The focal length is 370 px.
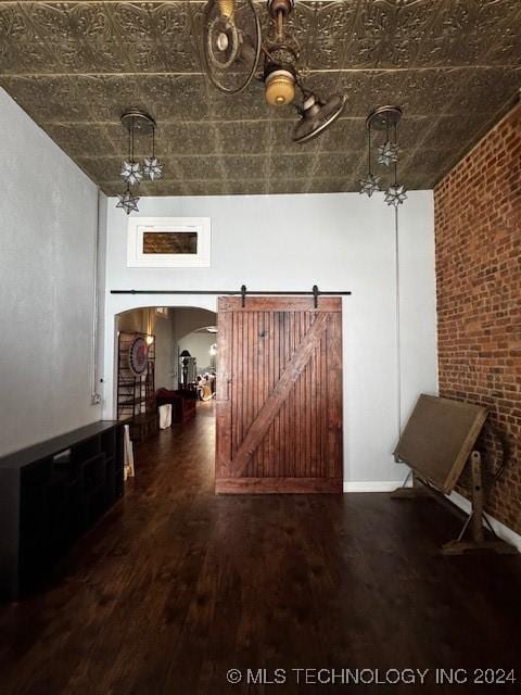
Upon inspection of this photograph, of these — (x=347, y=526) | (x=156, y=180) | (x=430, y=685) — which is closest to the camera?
(x=430, y=685)

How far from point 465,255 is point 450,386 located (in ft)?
4.23

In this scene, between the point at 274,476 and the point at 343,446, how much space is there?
2.70ft

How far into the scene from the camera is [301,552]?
9.18ft

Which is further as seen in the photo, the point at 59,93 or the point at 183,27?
the point at 59,93

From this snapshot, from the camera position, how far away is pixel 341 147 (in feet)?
10.8

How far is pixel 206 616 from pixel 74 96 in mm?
3488

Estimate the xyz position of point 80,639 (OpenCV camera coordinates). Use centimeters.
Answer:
(-93, 151, 194)

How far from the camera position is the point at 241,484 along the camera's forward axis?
404cm

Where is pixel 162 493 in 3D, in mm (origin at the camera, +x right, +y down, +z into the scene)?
(-1049, 1559, 3998)

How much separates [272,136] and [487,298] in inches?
88.9

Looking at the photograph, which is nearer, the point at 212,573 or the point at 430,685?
the point at 430,685

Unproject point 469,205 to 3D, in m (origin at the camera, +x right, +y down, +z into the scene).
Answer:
(1.92, -1.30, 3.43)

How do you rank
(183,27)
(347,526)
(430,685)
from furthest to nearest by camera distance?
(347,526)
(183,27)
(430,685)

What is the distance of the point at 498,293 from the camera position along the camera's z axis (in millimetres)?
3018

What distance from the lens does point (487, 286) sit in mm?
3160

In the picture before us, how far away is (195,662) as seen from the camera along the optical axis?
178cm

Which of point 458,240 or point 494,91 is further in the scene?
point 458,240

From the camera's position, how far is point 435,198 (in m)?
4.10

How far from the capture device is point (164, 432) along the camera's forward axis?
7.49 meters

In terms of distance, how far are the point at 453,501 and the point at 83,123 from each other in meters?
4.75

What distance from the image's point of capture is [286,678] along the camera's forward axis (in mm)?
1701

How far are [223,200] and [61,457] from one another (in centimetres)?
308
